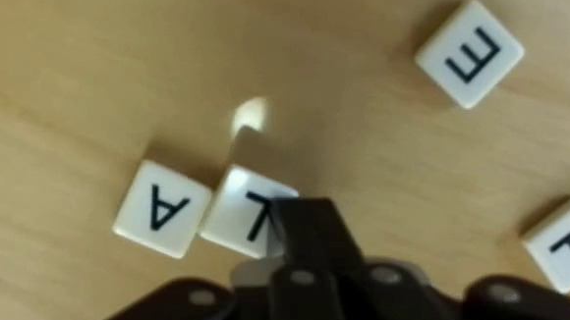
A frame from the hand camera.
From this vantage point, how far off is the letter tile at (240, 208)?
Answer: Depth: 17.2 centimetres.
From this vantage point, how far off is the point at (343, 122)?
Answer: Depth: 17.5 centimetres.
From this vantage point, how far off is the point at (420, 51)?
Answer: Depth: 17.4 centimetres.
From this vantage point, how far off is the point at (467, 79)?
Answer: Depth: 17.5 centimetres.
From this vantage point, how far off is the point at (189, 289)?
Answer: Depth: 12.0 centimetres.
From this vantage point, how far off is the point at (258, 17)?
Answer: Depth: 16.5 centimetres.
